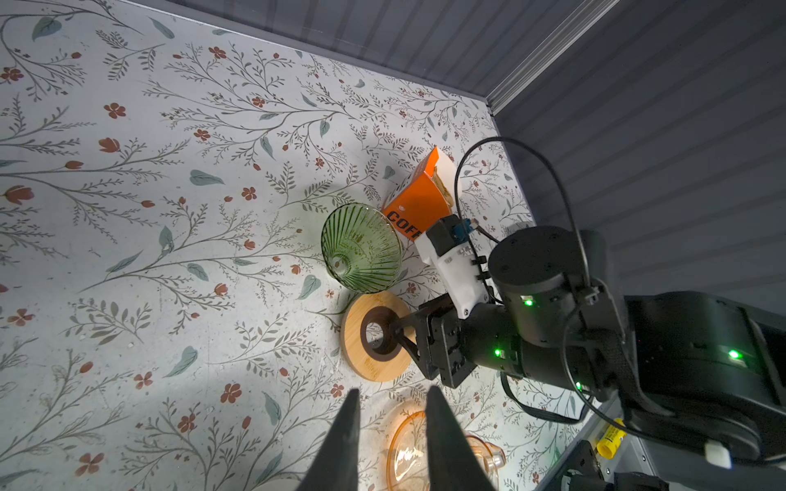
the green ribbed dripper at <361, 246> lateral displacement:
left 4 cm
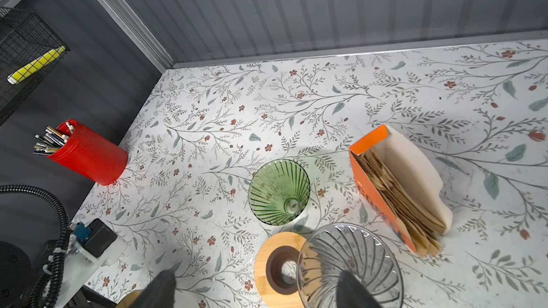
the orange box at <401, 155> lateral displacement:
right 18 cm
